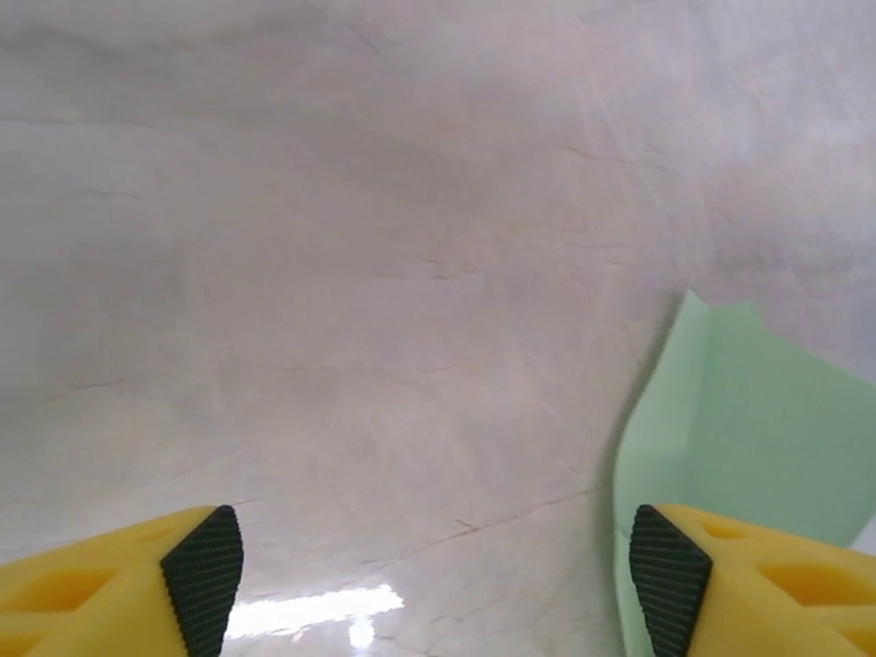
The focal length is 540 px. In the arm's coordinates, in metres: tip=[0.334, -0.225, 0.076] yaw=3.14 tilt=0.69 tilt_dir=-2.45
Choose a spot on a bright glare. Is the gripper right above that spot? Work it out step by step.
Bright glare: at (266, 616)
Spot straight below the gripper: (313, 456)
Gap right in the image ≈ -0.014 m
Gap up in the image ≈ -0.041 m
Image right, in the arm's axes = (cos(yaw), sin(yaw)) = (cos(3.14), sin(3.14)) = (-1.000, 0.002)
Image up, in the arm's axes = (-sin(yaw), cos(yaw)) = (-0.002, -1.000)
Move = gap right × image right + gap up × image up = -0.014 × (-1.000, 0.002) + (-0.041) × (-0.002, -1.000) = (0.014, 0.041) m
New position = tip + move = (0.334, -0.225) + (0.014, 0.041) = (0.348, -0.184) m
Length of the move = √(0.014² + 0.041²) = 0.043 m
Lined up (within 0.02 m)? 0.043 ≥ 0.02, so no
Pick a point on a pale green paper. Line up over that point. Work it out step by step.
Pale green paper: at (728, 441)
Spot straight below the gripper: (313, 456)
Gap right in the image ≈ 0.177 m
Gap up in the image ≈ -0.018 m, after correcting for the viewing angle (in raw pixels, the point is above the landing spot)
Image right, in the arm's axes = (cos(yaw), sin(yaw)) = (cos(3.14), sin(3.14)) = (-1.000, 0.002)
Image up, in the arm's axes = (-sin(yaw), cos(yaw)) = (-0.002, -1.000)
Move = gap right × image right + gap up × image up = 0.177 × (-1.000, 0.002) + (-0.018) × (-0.002, -1.000) = (-0.177, 0.018) m
New position = tip + move = (0.334, -0.225) + (-0.177, 0.018) = (0.157, -0.207) m
Length of the move = √((-0.177)² + 0.018²) = 0.178 m
Lined up before moving (within 0.02 m)? 0.178 ≥ 0.02, so no
